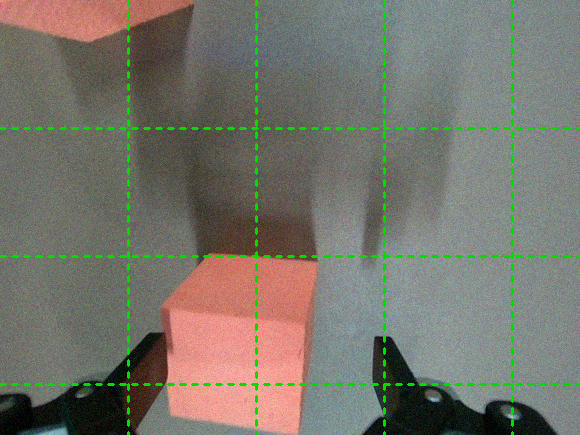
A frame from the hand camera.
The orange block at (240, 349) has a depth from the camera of 14.4 centimetres.
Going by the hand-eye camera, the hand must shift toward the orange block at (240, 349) up.
